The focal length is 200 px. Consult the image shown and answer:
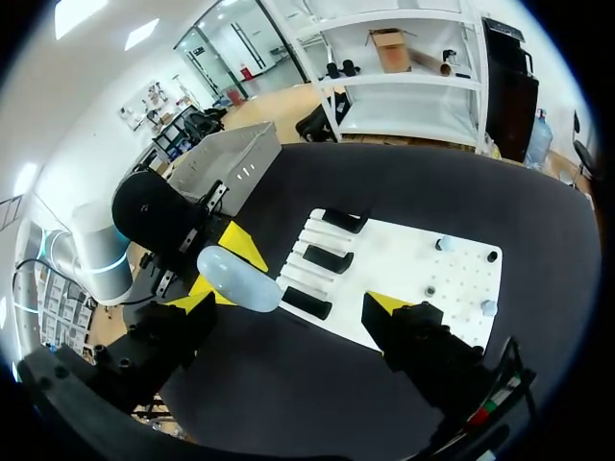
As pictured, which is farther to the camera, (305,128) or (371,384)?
(305,128)

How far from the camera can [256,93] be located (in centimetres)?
364.1

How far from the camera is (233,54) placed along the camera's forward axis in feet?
9.242

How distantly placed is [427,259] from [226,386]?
1.084 ft

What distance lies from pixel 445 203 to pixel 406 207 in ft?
0.206

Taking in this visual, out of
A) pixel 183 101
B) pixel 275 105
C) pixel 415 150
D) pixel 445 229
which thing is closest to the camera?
pixel 445 229

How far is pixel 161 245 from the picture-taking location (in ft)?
0.564

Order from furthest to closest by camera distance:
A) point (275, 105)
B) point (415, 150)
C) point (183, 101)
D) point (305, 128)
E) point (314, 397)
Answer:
point (183, 101) > point (275, 105) > point (305, 128) > point (415, 150) > point (314, 397)

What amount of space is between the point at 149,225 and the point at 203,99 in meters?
4.746

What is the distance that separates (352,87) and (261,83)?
284.7 cm

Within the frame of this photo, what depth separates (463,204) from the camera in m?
0.219

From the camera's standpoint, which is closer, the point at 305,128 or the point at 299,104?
the point at 305,128

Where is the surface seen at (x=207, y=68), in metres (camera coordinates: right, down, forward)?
(-1.739, -3.064, 2.846)

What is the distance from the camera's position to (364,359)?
0.182 metres

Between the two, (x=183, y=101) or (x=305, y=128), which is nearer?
(x=305, y=128)

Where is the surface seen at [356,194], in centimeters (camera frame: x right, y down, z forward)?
(9.7, -4.7, 31.3)

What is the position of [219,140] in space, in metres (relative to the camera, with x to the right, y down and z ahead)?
(-0.250, -0.275, 0.599)

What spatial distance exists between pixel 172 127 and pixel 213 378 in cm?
379.1

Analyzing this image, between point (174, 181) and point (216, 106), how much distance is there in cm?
434.5

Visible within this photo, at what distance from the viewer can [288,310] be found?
0.253 meters

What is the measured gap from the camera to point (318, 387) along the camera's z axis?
0.181 metres

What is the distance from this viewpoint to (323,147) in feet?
1.369

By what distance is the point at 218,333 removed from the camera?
275 mm
